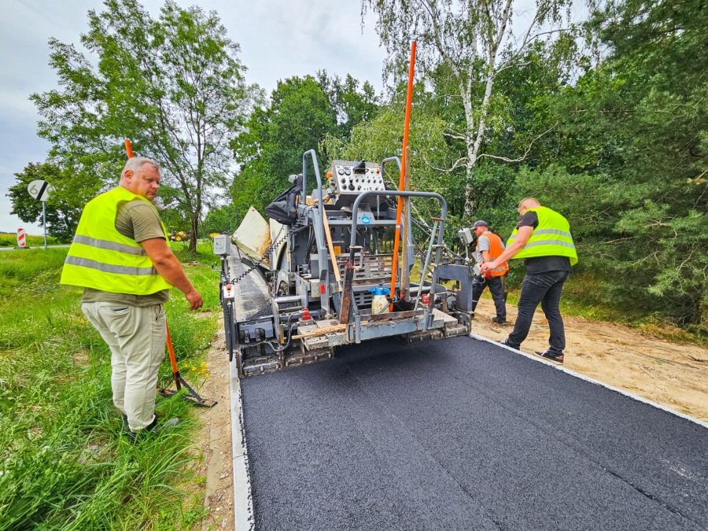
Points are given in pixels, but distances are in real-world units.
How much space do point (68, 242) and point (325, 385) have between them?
30383 millimetres

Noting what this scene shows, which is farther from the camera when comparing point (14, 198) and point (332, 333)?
point (14, 198)

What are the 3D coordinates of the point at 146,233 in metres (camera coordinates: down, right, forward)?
(-0.23, -1.47, 2.07)

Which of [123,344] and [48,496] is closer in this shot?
[48,496]

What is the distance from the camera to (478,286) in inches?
212

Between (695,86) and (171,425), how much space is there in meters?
7.23

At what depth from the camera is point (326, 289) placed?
3.42 metres

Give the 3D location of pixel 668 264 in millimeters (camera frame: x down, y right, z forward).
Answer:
(-11, 4387, 4082)

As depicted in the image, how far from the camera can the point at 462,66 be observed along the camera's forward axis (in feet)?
29.1

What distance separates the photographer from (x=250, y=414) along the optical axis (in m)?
2.60

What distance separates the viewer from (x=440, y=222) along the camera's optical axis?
3195mm

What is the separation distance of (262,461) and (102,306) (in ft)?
5.17

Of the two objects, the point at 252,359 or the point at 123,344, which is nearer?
the point at 123,344

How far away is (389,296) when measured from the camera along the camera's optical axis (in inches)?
131

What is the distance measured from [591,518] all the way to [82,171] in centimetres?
1874

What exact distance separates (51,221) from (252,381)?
3289 cm

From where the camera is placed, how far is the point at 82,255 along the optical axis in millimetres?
2043

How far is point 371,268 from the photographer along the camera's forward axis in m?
3.76

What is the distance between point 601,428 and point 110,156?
1846 centimetres

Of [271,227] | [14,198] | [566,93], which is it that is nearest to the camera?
[271,227]

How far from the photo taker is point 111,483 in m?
1.76

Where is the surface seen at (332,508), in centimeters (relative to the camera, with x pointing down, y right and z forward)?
(142, -13, 171)

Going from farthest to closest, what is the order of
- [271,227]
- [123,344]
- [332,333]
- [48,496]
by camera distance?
[271,227] → [332,333] → [123,344] → [48,496]
